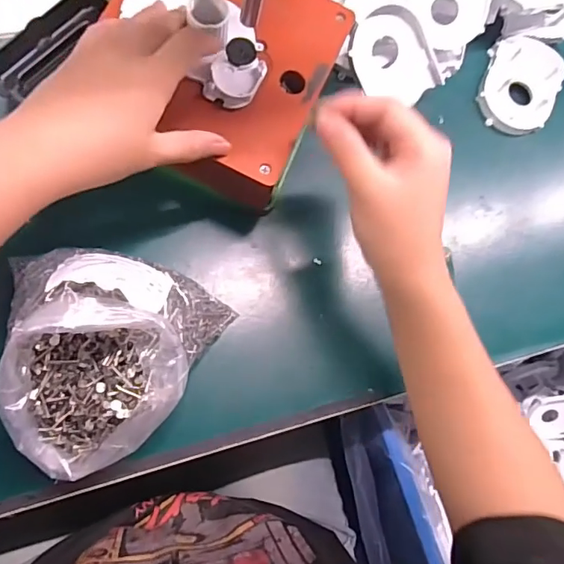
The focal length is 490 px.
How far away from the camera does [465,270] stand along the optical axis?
16.56 inches

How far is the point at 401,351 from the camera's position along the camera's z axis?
33.5 centimetres

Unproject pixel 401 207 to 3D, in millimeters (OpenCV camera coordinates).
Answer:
(65, -41, 280)

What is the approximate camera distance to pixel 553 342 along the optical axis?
1.372 ft

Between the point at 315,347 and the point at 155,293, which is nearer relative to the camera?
the point at 155,293

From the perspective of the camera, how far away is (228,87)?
12.91 inches

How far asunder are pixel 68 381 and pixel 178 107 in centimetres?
18.3

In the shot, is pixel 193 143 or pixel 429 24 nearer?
pixel 193 143

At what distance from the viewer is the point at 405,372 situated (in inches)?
13.38

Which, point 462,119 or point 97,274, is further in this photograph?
point 462,119

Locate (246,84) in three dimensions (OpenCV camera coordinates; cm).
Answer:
(-2.4, -12.9, 33.1)

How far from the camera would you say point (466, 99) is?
455mm

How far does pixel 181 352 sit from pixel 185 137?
0.13m

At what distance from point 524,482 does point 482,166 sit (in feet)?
0.86

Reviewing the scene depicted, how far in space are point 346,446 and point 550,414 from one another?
33.1 cm

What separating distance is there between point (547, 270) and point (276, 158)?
0.26m

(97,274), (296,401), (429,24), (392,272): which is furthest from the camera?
(429,24)

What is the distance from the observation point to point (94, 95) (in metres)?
0.26

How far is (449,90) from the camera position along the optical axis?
455 mm

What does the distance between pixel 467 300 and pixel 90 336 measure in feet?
0.99

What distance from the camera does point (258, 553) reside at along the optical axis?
0.32 m

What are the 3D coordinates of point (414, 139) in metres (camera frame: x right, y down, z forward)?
(0.072, -0.078, 0.282)

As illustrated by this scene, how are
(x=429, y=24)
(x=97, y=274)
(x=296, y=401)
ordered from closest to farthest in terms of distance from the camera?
1. (x=97, y=274)
2. (x=296, y=401)
3. (x=429, y=24)
